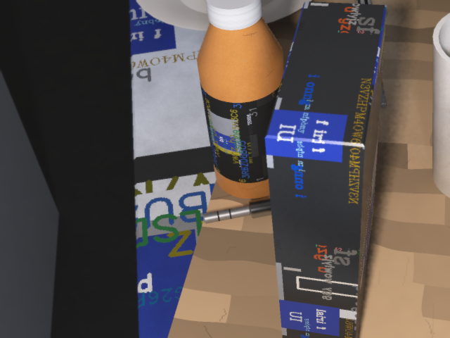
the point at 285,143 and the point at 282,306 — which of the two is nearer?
the point at 285,143

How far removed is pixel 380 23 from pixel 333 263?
106 mm

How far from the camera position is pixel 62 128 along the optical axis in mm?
1945

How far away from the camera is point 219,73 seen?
40.4 cm

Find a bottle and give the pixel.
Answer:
(239, 93)

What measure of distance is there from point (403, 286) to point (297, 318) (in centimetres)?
8.5

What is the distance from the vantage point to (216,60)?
40.2cm

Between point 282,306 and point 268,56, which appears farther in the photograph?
point 268,56

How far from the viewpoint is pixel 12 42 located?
7.380ft

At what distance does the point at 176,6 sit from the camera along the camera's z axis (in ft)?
2.025

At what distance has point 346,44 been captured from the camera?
30.7cm

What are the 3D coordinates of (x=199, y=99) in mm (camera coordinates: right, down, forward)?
(-19, -52, 546)

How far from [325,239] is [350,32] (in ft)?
0.293

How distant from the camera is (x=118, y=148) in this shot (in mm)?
1869

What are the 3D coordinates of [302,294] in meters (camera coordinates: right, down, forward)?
(0.036, 0.059, 0.343)

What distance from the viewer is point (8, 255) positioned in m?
1.299

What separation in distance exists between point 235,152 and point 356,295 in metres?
0.139

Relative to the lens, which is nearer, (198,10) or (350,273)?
(350,273)
